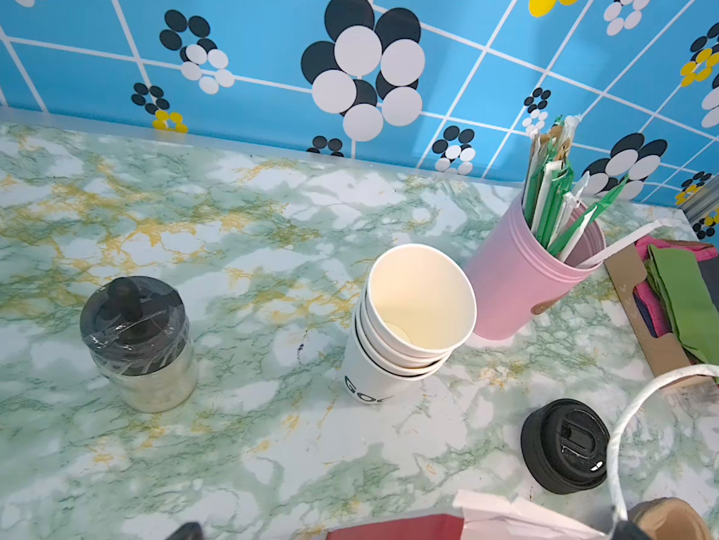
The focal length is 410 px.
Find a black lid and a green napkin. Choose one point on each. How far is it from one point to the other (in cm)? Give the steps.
Black lid: at (133, 322), depth: about 27.5 cm
Green napkin: at (674, 273), depth: about 61.2 cm
Offset in the image plane: about 58.7 cm
Depth offset = 61.2 - 27.5 = 33.7 cm
Straight-line distance = sqrt(offset in the image plane^2 + depth offset^2) = sqrt(58.7^2 + 33.7^2) = 67.7 cm
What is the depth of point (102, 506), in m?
0.316
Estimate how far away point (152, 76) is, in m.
0.460
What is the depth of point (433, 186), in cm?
60.9
